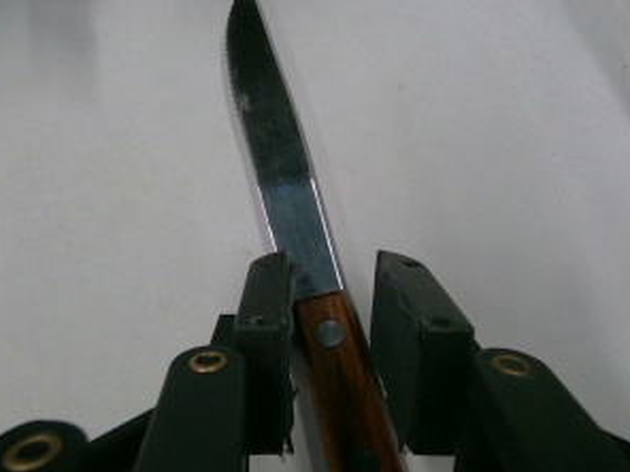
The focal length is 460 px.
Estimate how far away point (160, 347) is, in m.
0.106
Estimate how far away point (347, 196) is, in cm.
12.1
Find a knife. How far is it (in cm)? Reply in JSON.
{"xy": [354, 430], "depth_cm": 8.7}
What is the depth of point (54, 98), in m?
0.133
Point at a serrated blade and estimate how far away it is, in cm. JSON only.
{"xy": [286, 175], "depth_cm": 11.0}
